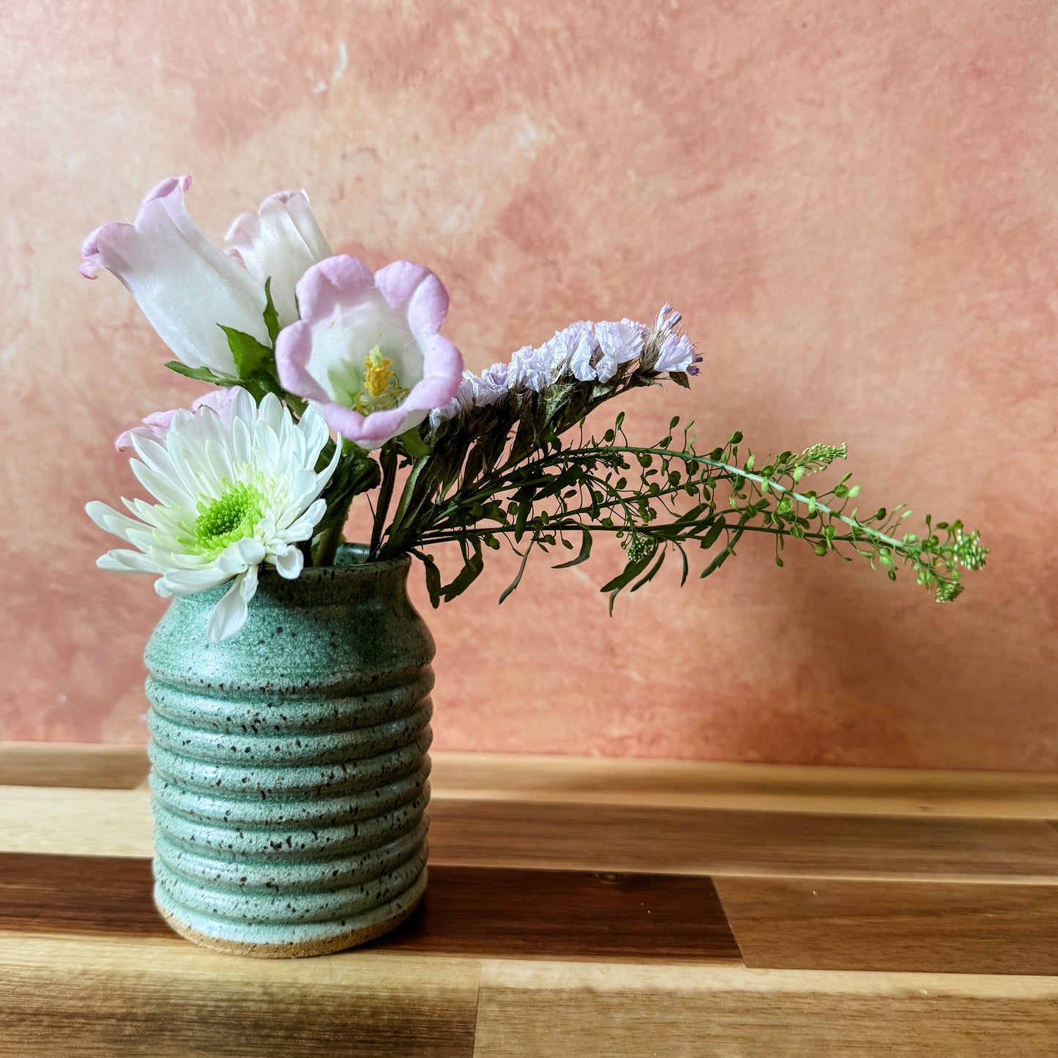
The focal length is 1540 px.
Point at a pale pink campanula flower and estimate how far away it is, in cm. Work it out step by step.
Location: (180, 280)
Opposite edges: (131, 225), (235, 375)
Apparent size = √((235 - 131)² + (375 - 225)²) = 183 px
Actual size ≈ 4.6 cm
Distance = focal length × actual size / apparent size = 1540 × 4.6 / 183 = 38.7 cm
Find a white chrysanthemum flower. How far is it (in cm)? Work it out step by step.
Location: (221, 501)
Opposite edges: (118, 572), (318, 413)
Apparent size = √((318 - 118)² + (572 - 413)²) = 256 px
Actual size ≈ 6.4 cm
Distance = focal length × actual size / apparent size = 1540 × 6.4 / 256 = 38.5 cm
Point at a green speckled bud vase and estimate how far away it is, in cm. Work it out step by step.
Location: (291, 761)
Opposite edges: (263, 955), (345, 545)
Apparent size = √((345 - 263)² + (955 - 545)²) = 418 px
Actual size ≈ 10.8 cm
Distance = focal length × actual size / apparent size = 1540 × 10.8 / 418 = 39.8 cm
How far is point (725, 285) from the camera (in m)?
0.55
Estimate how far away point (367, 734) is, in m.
0.40
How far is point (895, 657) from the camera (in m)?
0.56
